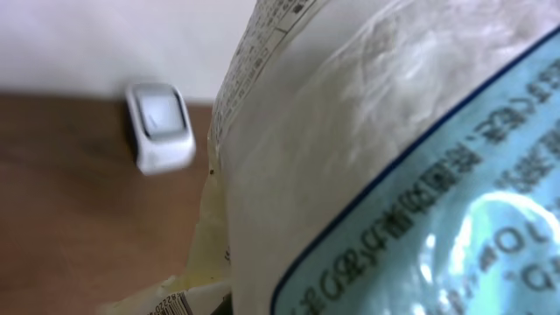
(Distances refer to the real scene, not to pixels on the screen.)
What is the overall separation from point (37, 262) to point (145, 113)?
0.24 m

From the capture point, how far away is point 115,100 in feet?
1.68

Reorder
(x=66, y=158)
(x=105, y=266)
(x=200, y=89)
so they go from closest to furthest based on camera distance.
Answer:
1. (x=105, y=266)
2. (x=66, y=158)
3. (x=200, y=89)

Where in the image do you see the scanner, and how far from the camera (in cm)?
(159,127), 45.3 cm

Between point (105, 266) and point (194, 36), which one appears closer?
point (105, 266)

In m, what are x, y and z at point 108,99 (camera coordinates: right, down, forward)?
(-0.310, -0.105, 0.504)

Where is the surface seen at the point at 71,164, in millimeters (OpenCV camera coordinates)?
(-315, 9, 420)

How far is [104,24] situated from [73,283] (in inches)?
13.01

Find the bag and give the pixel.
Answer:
(376,166)

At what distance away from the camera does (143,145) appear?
42.3 cm

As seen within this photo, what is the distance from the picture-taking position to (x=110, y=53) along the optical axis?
40.0 cm

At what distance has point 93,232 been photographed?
39.4cm

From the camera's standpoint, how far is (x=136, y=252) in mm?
412

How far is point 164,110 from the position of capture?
460 mm

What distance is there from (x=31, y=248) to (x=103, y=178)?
0.12 m

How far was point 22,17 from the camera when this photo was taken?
31.5 centimetres

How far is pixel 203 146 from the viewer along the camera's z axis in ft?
1.87

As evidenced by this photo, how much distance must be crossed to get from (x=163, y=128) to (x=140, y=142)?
4.6 cm

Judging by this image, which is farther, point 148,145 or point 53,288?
point 148,145
